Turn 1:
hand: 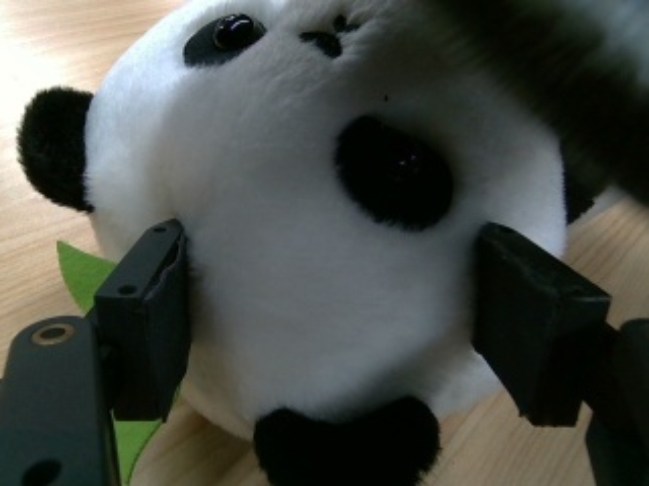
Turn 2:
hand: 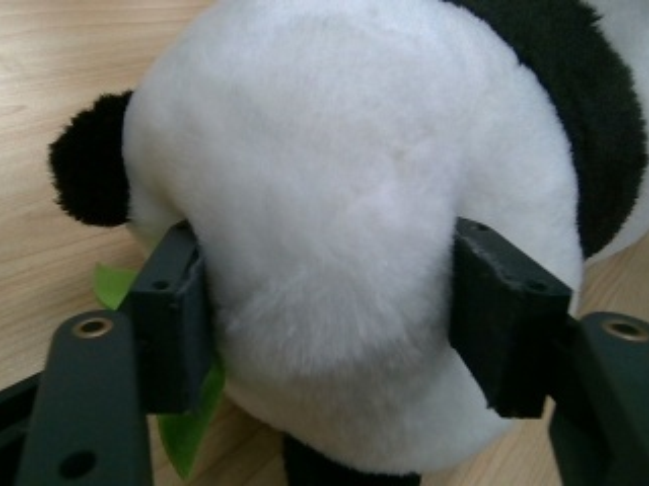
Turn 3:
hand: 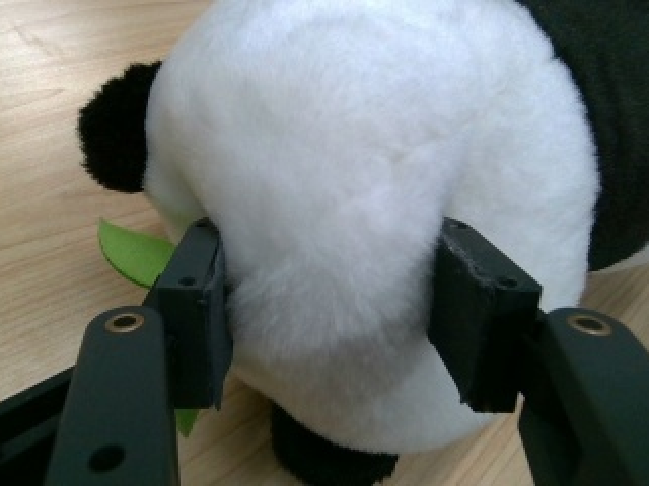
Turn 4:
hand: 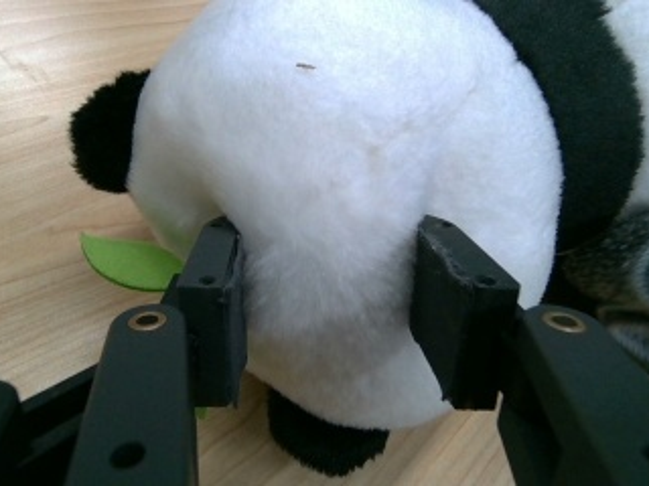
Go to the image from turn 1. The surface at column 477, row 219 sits 9.0 centimeters from the camera.
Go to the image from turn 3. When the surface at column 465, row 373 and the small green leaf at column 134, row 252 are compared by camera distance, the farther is the small green leaf at column 134, row 252.
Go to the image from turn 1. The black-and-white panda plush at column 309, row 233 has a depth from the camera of 9.3 centimeters.
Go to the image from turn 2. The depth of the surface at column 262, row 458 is 13.2 centimeters.
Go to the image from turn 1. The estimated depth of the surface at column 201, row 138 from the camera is 9.6 centimeters.
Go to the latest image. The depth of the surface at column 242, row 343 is 9.2 centimeters.
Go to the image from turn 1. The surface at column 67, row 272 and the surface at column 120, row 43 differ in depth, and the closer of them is the surface at column 67, row 272.
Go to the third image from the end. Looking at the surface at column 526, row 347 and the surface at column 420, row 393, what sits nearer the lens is the surface at column 526, row 347.
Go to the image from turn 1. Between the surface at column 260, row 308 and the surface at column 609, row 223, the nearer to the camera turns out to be the surface at column 260, row 308.
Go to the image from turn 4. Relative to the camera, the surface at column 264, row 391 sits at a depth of 15.4 centimeters.
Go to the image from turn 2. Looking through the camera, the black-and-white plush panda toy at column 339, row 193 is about 9.6 centimeters away.
